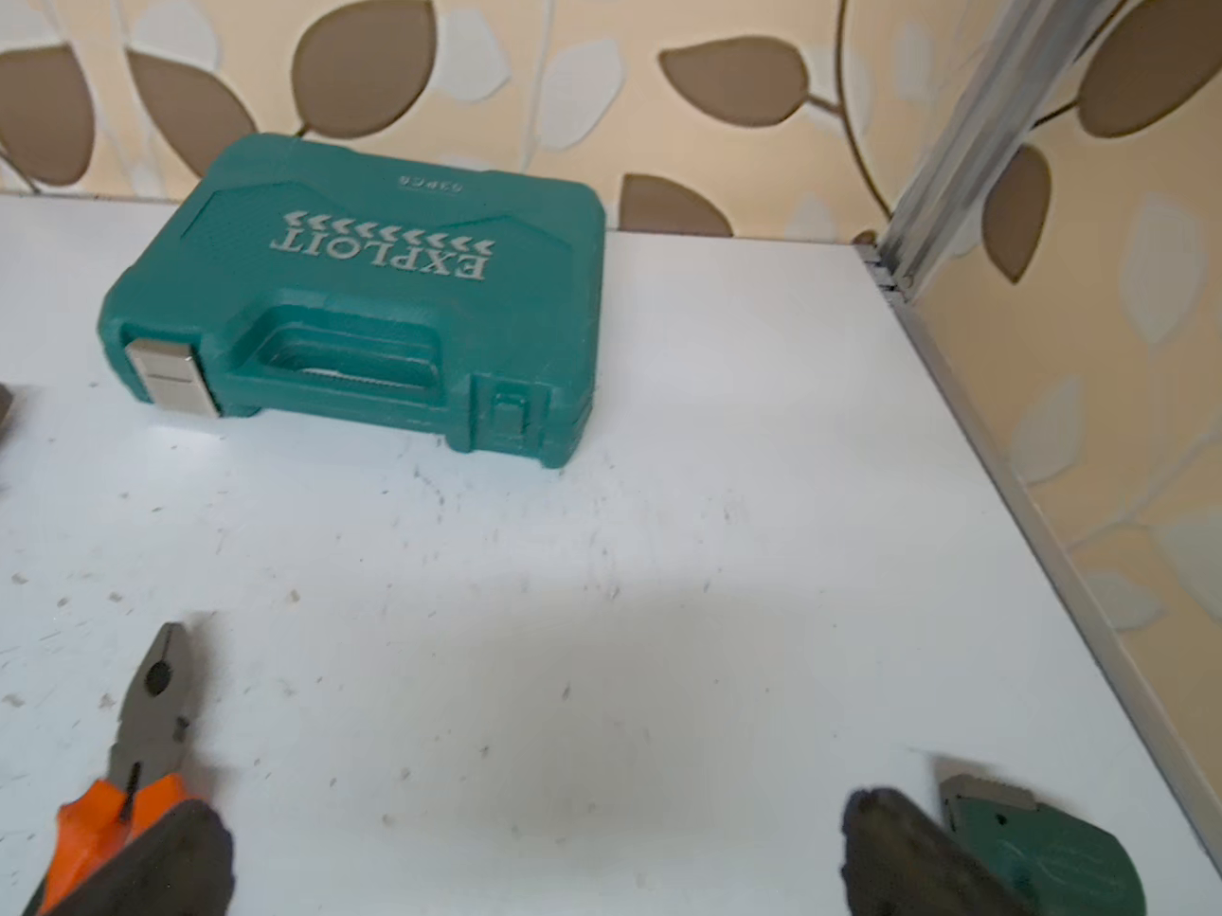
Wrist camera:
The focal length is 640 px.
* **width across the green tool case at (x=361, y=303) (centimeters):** 24.6
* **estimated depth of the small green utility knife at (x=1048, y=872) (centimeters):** 23.3
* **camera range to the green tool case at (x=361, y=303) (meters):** 0.332
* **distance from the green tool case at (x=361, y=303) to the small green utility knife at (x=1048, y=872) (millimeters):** 367
